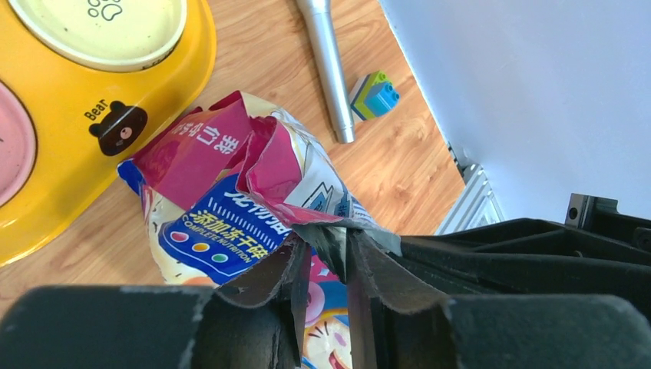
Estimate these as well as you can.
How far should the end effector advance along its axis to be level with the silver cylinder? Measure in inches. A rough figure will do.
12 inches
